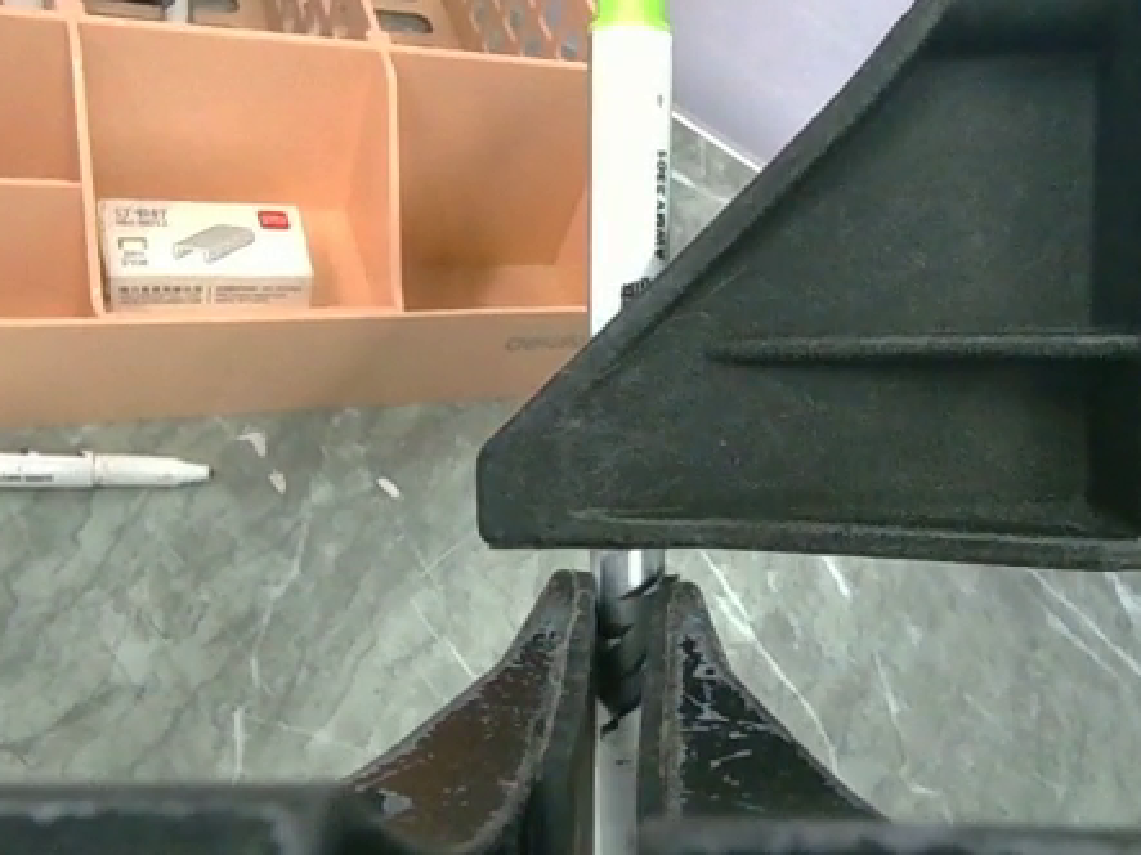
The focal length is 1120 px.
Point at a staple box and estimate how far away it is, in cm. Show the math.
Position in the image: (189, 251)
Opposite edges: (104, 254), (307, 254)
Apparent span = 307 - 104 = 203 px
Real span ≈ 5.3 cm
Depth = focal length * real span / apparent span = 1120 * 5.3 / 203 = 29.2 cm
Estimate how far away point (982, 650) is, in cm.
39.0
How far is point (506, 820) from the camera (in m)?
0.065
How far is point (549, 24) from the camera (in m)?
0.401
